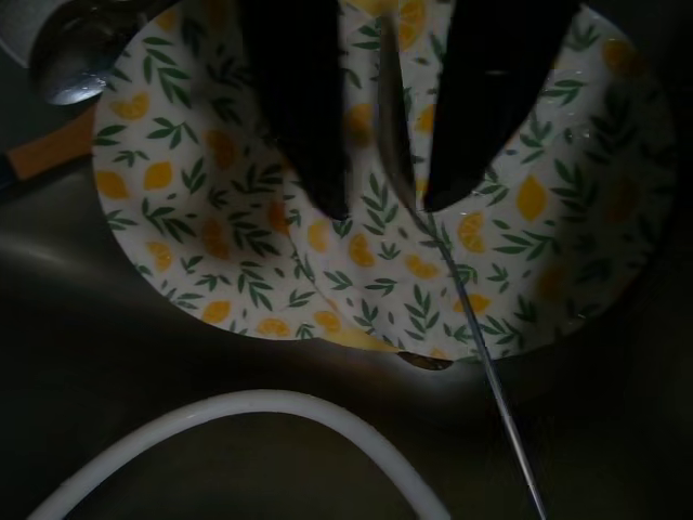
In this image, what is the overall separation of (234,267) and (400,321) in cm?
9.4

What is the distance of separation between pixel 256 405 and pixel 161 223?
10.4 centimetres

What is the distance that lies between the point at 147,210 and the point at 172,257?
0.028 meters

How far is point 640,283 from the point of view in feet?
0.627

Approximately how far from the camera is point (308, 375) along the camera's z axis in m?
0.253

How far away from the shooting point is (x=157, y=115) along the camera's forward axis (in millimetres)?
195

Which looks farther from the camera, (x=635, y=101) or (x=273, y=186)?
(x=273, y=186)

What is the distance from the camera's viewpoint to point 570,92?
16.7 cm

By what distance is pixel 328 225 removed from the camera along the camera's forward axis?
219 mm

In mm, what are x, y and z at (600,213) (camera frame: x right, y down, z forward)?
(112, -23, 187)

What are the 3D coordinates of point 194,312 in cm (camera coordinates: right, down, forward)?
(-8.5, 2.6, 24.3)

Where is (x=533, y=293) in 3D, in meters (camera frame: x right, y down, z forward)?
(0.092, 0.013, 0.209)

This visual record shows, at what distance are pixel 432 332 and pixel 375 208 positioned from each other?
2.88 inches

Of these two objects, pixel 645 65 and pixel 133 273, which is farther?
pixel 133 273

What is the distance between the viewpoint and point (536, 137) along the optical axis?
178 millimetres

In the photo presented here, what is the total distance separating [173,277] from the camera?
0.234 meters

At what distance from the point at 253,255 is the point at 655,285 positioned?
0.190 metres

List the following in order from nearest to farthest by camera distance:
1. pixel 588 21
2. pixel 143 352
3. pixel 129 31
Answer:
pixel 588 21 < pixel 129 31 < pixel 143 352

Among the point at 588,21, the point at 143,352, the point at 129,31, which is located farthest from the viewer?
the point at 143,352

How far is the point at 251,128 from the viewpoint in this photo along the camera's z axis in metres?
0.202

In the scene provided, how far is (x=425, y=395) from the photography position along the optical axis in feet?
0.805

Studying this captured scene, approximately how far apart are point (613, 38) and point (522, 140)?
45 mm

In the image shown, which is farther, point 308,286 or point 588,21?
point 308,286
